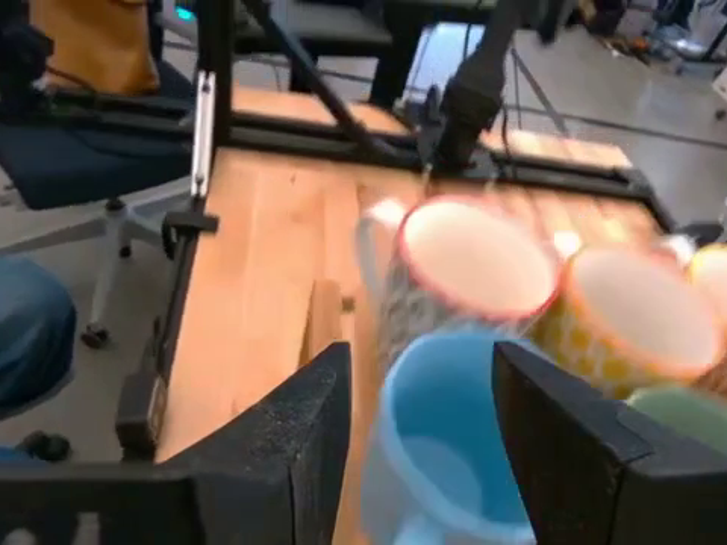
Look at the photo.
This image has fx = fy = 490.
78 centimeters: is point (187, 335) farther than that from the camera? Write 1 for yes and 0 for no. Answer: 0
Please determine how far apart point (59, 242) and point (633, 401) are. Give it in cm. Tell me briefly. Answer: distance from point (59, 242) to point (633, 401) is roughly 160.7 centimeters
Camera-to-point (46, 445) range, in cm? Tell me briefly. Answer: The camera is separated from point (46, 445) by 111.5 centimeters.
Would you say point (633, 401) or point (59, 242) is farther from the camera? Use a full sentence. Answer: As for point (633, 401) and point (59, 242), the farther away is point (59, 242).
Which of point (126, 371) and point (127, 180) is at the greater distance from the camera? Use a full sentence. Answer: In terms of distance to the camera, between point (126, 371) and point (127, 180) the larger belongs to point (126, 371).
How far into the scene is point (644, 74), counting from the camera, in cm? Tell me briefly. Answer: Measured from the camera, point (644, 74) is 392.3 centimeters away.
